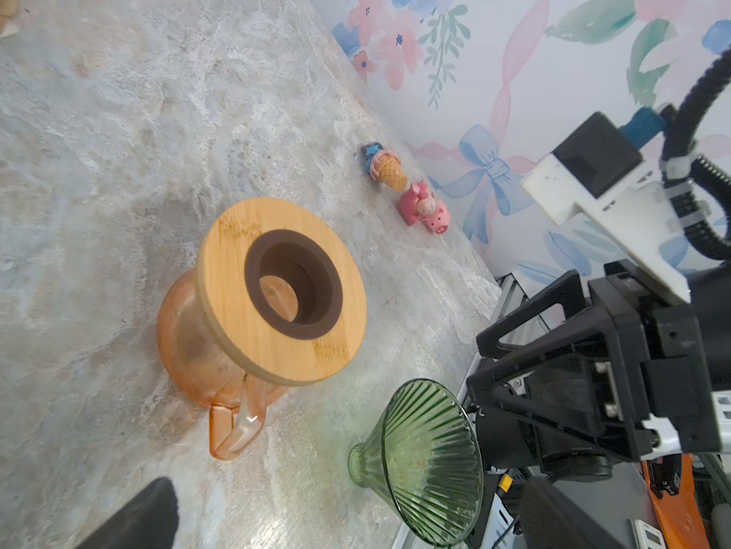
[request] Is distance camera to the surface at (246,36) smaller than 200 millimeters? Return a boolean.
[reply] false
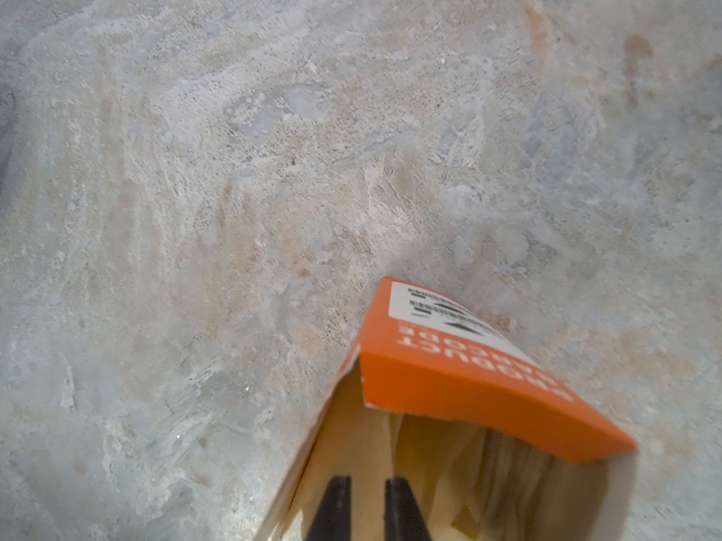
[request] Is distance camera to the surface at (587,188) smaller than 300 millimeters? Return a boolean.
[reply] true
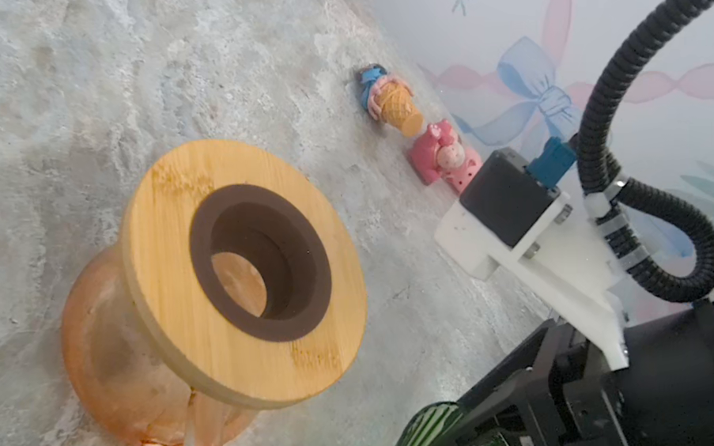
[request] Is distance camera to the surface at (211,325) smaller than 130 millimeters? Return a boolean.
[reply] false
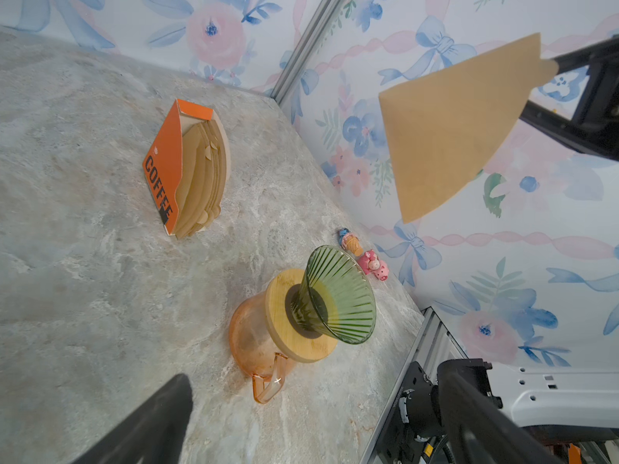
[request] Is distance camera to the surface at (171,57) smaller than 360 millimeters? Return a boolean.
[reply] false
